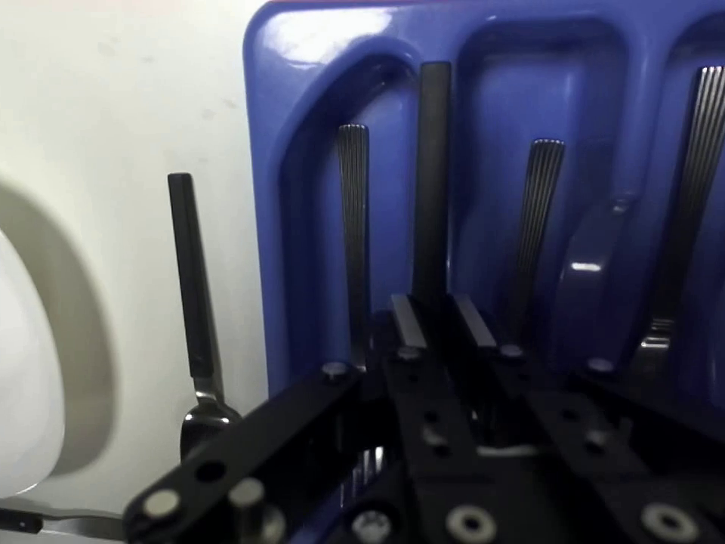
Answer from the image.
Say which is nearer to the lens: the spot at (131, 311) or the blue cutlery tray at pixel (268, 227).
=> the blue cutlery tray at pixel (268, 227)
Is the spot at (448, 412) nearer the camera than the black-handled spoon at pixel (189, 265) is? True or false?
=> true
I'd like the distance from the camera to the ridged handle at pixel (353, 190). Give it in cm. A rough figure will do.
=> approximately 24cm
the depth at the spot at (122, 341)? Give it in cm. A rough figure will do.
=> approximately 30cm
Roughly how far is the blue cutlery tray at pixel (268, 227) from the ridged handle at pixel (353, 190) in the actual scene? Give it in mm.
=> approximately 47mm
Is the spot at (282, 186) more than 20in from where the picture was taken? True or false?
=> false
